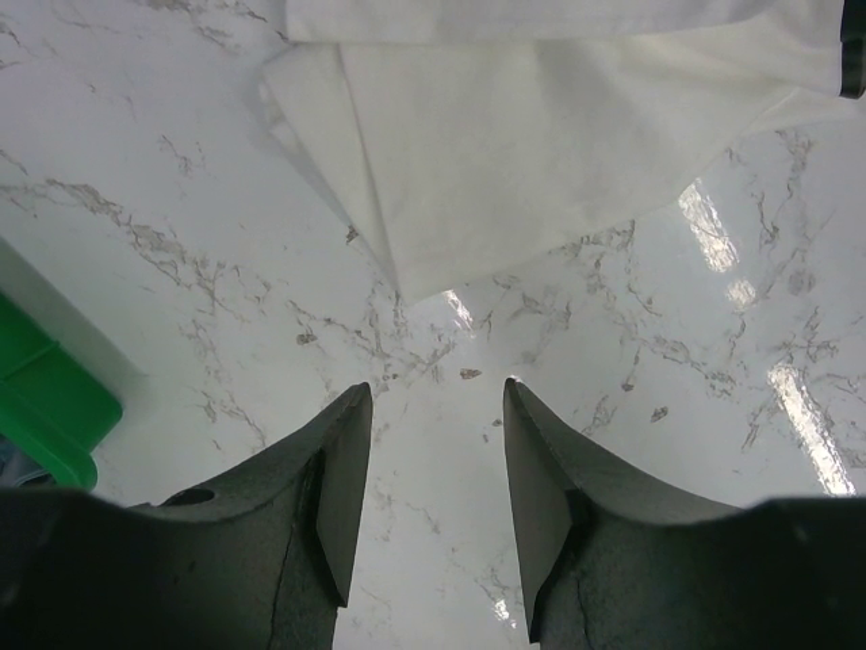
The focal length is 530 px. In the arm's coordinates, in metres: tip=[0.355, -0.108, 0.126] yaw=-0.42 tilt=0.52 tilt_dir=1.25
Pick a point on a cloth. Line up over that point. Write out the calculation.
Cloth: pixel (470, 156)
Where the gripper would land: (450, 282)
Offset right in the picture ≈ 0.008 m
Offset up in the picture ≈ 0.057 m
Picture right, in the arm's axes = (cos(yaw), sin(yaw)) = (cos(-0.42), sin(-0.42)) = (0.913, -0.408)
Picture up, in the arm's axes = (-sin(yaw), cos(yaw)) = (0.408, 0.913)
Move = offset right × picture right + offset up × picture up = 0.008 × (0.913, -0.408) + 0.057 × (0.408, 0.913) = (0.031, 0.049) m
Goal = tip + move = (0.355, -0.108) + (0.031, 0.049) = (0.386, -0.059) m
Distance to move = √(0.031² + 0.049²) = 0.058 m
Lined up before the move (within 0.02 m)? 0.058 ≥ 0.02, so no
